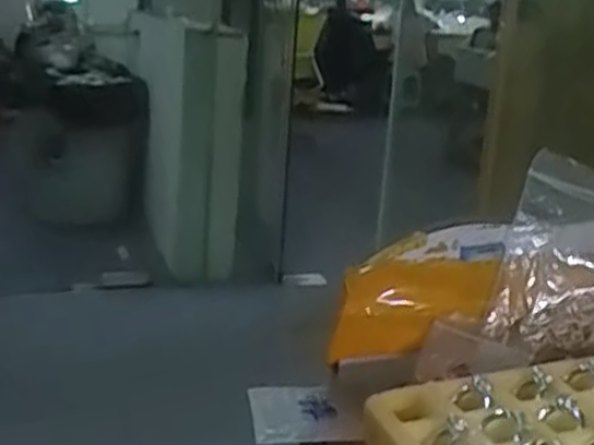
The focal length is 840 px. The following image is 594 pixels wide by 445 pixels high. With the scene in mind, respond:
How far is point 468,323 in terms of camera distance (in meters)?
0.41

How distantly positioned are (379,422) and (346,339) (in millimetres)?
90

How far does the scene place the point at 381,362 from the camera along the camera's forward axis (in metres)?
0.42

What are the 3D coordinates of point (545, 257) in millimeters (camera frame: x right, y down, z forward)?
(122, 17, 408)

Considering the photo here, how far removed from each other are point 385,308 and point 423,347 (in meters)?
0.03

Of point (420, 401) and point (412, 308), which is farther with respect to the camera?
point (412, 308)

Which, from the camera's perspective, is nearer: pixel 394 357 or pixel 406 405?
pixel 406 405

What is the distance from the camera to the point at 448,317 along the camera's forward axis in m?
0.41

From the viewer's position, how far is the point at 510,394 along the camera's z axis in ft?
1.13

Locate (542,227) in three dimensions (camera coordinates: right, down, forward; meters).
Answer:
(0.120, 0.002, 0.407)

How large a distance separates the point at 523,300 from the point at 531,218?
0.131 ft

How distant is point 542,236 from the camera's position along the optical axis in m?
0.41

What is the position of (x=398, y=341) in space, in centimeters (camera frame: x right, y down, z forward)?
(5.1, 6.0, 42.0)

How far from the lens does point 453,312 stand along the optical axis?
41.4cm

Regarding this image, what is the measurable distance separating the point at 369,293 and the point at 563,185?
0.11m

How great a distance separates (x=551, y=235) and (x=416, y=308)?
0.07 metres

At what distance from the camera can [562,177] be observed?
41.1 centimetres

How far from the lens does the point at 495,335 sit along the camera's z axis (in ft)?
1.32

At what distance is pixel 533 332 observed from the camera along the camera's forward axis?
0.41 m

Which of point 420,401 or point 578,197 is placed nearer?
point 420,401

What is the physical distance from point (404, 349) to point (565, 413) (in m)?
0.11
